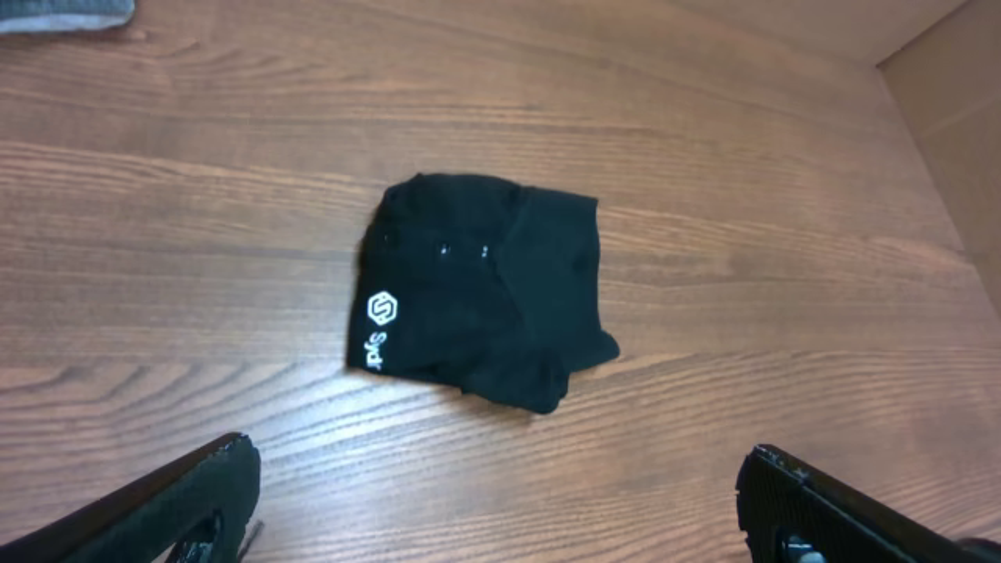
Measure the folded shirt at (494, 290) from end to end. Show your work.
True size ≈ 20.7 cm
Opposite edges: (357, 262), (597, 312)
Size in the image = sqrt((597 - 357)^2 + (312 - 262)^2) = 245 px
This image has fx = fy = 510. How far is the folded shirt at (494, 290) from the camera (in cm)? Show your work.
Depth = focal length * true size / size in the image = 510 * 20.7 / 245 = 43.1 cm
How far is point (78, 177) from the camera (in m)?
0.361
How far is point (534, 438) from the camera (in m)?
0.422
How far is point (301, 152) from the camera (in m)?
0.435
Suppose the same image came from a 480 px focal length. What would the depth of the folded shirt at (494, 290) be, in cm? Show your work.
Depth = focal length * true size / size in the image = 480 * 20.7 / 245 = 40.6 cm
